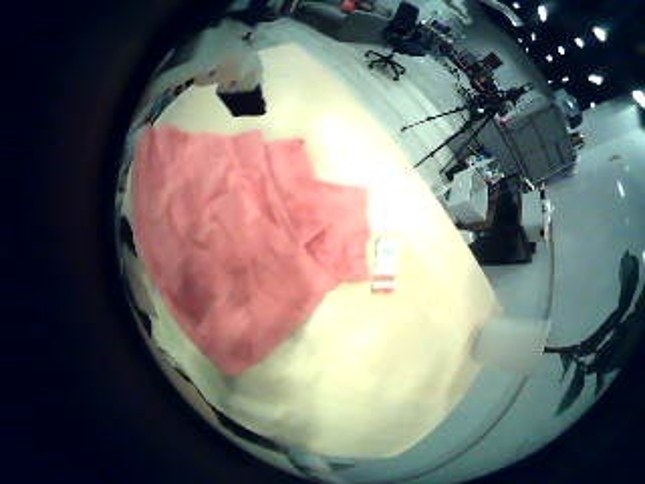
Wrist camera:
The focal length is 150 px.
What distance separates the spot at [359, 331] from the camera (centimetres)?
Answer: It's 19.5 centimetres away.
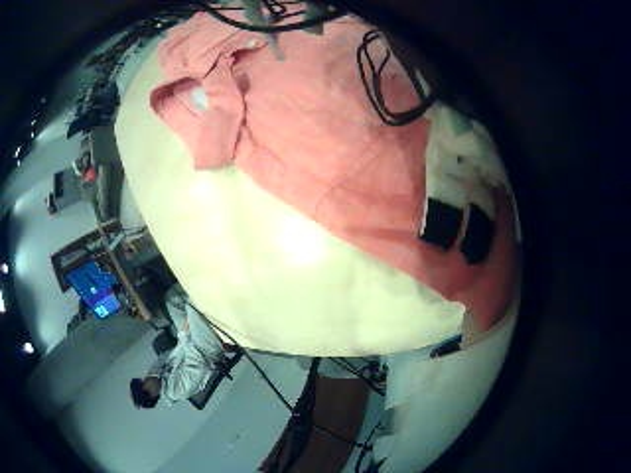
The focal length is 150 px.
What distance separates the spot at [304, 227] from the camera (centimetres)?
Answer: It's 13.2 centimetres away.
